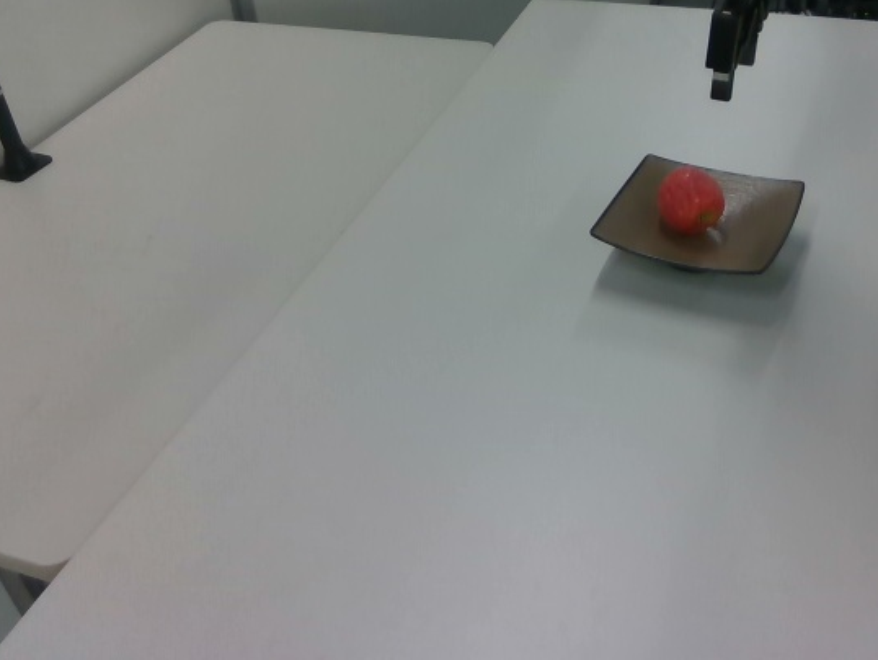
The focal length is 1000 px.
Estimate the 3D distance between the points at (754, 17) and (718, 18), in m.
0.054
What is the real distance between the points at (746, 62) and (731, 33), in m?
0.140
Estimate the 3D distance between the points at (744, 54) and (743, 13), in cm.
11.6
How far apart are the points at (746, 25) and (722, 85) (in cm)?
6.5
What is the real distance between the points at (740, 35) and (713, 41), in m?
0.049
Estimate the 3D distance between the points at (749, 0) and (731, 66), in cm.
7.2
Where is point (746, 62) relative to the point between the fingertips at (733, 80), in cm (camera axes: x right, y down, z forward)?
2.2, -2.5, 2.7
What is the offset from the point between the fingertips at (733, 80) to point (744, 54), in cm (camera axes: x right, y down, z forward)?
1.9, -3.4, 2.3
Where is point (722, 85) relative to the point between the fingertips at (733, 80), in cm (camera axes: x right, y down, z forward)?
-2.6, 1.5, -5.3
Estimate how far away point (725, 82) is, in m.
1.043
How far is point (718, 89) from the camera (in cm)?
105.1
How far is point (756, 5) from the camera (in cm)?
104.8
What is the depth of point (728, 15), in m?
0.993
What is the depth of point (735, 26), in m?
0.991
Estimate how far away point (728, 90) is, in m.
1.054
